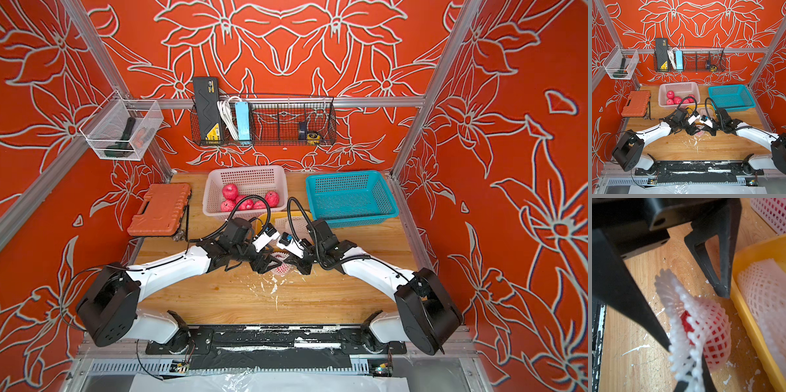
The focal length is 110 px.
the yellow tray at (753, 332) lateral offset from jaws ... 7.0 cm to the right
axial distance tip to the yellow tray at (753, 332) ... 3.6 cm
